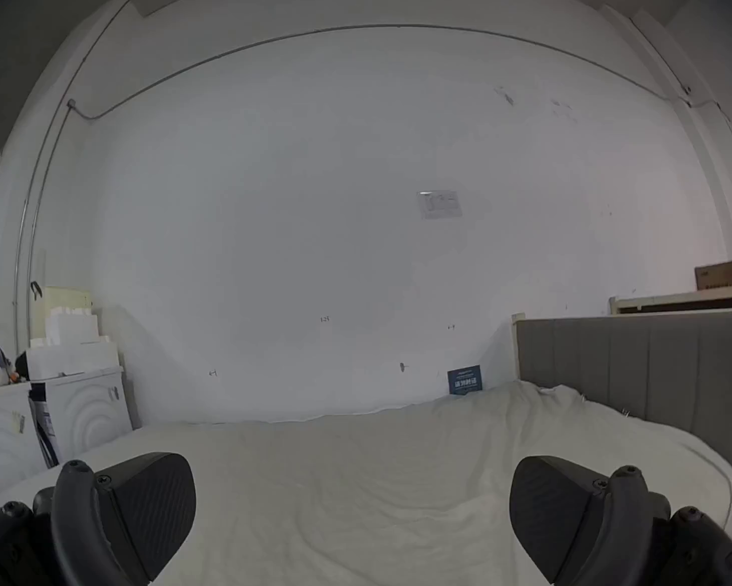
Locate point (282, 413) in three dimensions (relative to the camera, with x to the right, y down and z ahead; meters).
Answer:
(-0.414, 0.594, 1.290)

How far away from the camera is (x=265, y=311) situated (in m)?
1.364

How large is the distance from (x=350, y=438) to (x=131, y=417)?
1.462 meters

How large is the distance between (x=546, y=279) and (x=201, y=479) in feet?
5.918

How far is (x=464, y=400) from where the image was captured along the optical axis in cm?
113.6

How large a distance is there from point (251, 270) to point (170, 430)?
91.6cm

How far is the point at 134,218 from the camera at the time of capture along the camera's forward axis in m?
1.427

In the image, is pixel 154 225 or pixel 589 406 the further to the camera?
pixel 154 225

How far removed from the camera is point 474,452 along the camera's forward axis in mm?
651

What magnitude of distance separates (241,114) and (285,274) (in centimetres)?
117.2

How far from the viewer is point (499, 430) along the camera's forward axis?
0.736 meters

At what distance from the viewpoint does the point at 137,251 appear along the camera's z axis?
1.400m

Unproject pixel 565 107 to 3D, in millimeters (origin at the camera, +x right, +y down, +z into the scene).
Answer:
(1544, -1479, 1554)

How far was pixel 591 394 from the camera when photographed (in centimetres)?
69.0

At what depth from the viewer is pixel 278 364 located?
1327 mm

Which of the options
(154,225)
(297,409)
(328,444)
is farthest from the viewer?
(154,225)

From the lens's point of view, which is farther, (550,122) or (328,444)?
(550,122)

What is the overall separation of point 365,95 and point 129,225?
68.28 inches

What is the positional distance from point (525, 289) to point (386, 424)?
3.345 feet

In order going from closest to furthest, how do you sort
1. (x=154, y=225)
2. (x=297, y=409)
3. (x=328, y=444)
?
(x=328, y=444) → (x=297, y=409) → (x=154, y=225)

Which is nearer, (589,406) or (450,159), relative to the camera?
(589,406)

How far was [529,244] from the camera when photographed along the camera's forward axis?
1423 mm

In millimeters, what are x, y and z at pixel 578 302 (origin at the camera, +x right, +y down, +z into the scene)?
(1261, 28, 1386)
